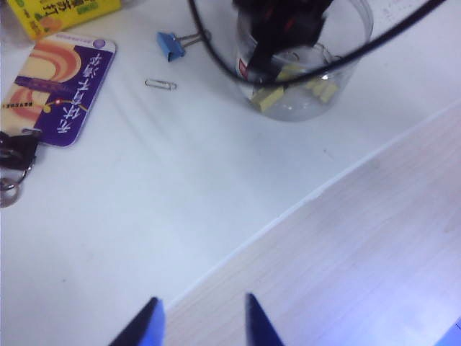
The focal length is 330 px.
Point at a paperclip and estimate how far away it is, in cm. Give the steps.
Position in the image: (160, 84)
Edge pixels: (144, 82), (177, 87)
Size in the image = √((177 − 144)² + (87 − 82)²) = 33 px
Real size ≈ 2.9 cm
Distance from the camera = focal length × real size ÷ size in the image = 330 × 2.9 ÷ 33 = 29.0 cm
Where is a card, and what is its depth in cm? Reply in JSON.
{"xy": [63, 94], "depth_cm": 27.2}
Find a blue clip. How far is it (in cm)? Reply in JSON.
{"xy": [170, 44], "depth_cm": 29.5}
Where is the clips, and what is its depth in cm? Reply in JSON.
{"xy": [271, 96], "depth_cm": 26.6}
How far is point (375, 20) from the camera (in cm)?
32.8
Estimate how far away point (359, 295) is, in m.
0.285
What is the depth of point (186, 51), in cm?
30.2
